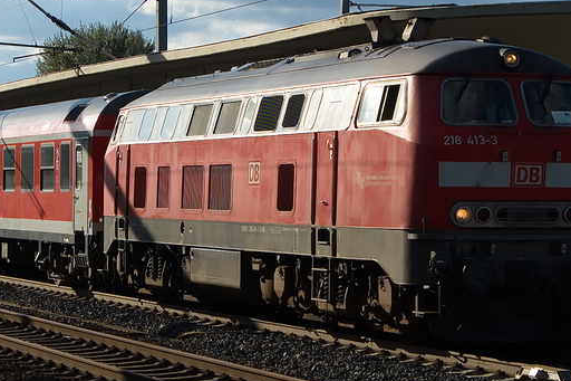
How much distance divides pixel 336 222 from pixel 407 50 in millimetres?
2209

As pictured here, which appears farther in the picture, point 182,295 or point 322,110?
point 182,295

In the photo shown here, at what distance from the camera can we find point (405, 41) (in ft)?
47.4

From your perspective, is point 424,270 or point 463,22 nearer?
point 424,270

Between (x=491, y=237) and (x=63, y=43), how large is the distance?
63295 mm

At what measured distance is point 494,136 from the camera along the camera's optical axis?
42.1ft

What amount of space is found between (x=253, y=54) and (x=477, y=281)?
32.4 feet

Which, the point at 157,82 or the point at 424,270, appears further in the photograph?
the point at 157,82

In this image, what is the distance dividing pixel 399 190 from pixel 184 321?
5.07m

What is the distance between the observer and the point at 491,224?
12744 mm

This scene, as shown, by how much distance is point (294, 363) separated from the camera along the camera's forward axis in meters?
12.9

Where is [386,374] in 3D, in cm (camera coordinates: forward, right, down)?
(1212, 107, 197)

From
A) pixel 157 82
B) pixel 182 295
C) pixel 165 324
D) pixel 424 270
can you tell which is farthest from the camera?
pixel 157 82

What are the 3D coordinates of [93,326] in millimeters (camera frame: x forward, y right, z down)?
(15967, -2783, 1973)

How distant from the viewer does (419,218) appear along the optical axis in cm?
1243

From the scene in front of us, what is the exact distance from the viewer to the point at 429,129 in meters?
12.5

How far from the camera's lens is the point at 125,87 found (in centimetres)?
2756

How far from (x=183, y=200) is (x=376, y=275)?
14.3ft

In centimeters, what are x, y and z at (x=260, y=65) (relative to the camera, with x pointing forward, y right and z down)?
(1644, -37, -184)

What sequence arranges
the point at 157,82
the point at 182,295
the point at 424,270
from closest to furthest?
the point at 424,270 < the point at 182,295 < the point at 157,82

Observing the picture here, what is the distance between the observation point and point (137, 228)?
18.1m

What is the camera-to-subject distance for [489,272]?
12303mm

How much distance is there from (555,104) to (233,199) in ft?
15.0
